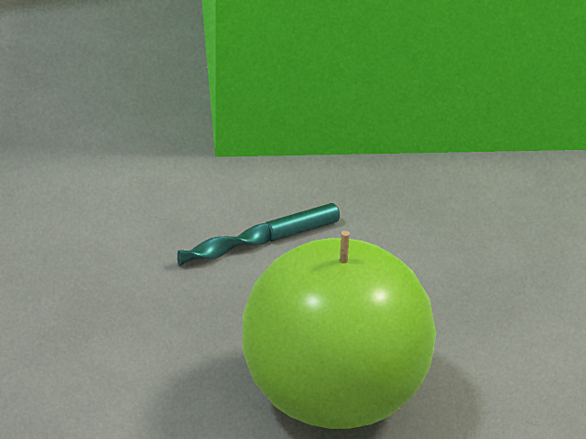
How far does the camera sit from pixel (x=544, y=102)? A rough figure will do. -> Close to 21 inches.
From this vantage point, how far off is pixel (x=413, y=316)? A rough figure will do. -> Roughly 15 inches.
Let me know the depth of pixel (x=363, y=117). A rough figure will do. -> Roughly 21 inches.
how far between pixel (x=544, y=102) and pixel (x=363, y=117)
A rough figure will do. -> It comes to 3 inches.
